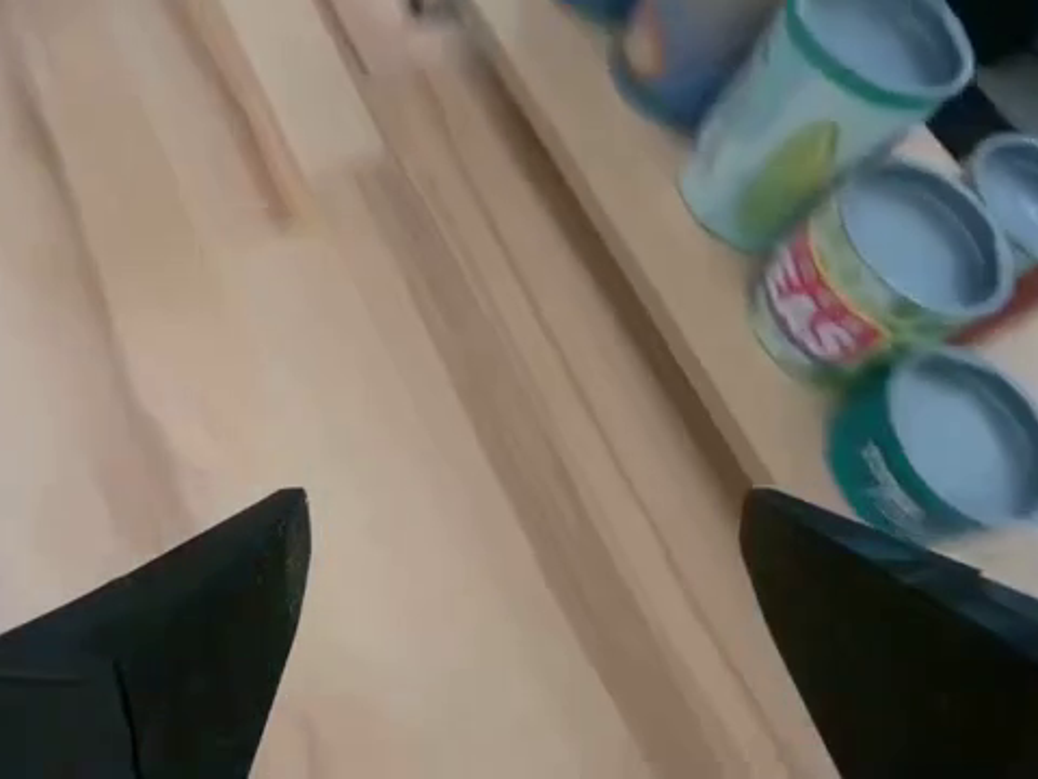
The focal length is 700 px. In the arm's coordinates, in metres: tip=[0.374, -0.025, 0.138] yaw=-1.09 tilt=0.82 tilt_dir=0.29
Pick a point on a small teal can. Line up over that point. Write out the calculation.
Small teal can: at (680, 50)
Going straight down, the gripper lands at: (411, 628)
Error right in the image ≈ 0.090 m
Error up in the image ≈ 0.217 m
Image right, in the arm's axes = (cos(yaw), sin(yaw)) = (cos(-1.09), sin(-1.09)) = (0.462, -0.887)
Image up, in the arm's axes = (-sin(yaw), cos(yaw)) = (0.887, 0.462)
Move = error right × image right + error up × image up = 0.090 × (0.462, -0.887) + 0.217 × (0.887, 0.462) = (0.234, 0.020) m
New position = tip + move = (0.374, -0.025) + (0.234, 0.020) = (0.608, -0.005) m
Distance to move = √(0.234² + 0.020²) = 0.235 m
Lined up before the move (within 0.02 m)? 0.235 ≥ 0.02, so no
